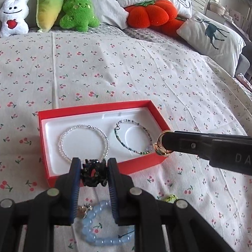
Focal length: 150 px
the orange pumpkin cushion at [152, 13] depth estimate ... 25 inches
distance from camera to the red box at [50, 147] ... 7 inches
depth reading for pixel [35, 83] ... 11 inches
